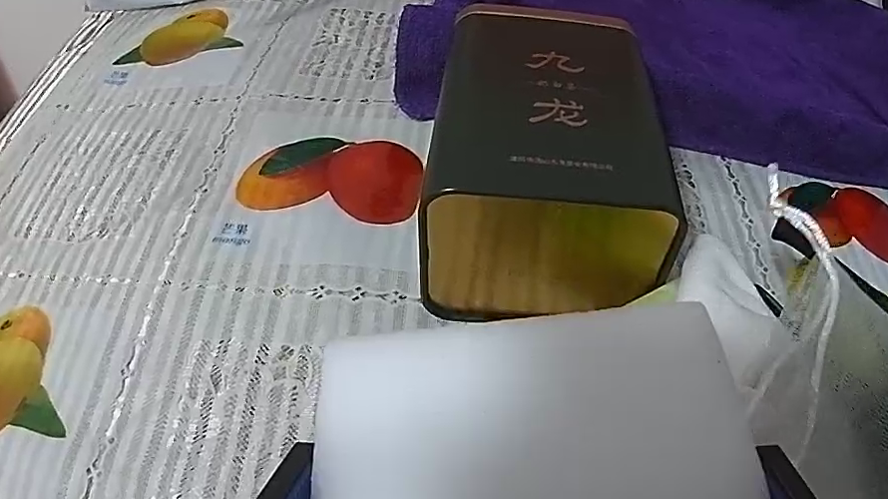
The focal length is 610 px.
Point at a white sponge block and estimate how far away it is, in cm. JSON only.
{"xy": [539, 446], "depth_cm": 10.3}
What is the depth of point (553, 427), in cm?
10.5
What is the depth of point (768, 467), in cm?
10.2
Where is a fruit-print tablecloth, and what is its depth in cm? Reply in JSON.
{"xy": [99, 237], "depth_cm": 21.6}
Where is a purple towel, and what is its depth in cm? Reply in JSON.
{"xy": [697, 47], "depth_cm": 36.1}
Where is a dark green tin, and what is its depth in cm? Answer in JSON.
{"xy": [549, 154], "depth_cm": 18.2}
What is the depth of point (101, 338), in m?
0.19
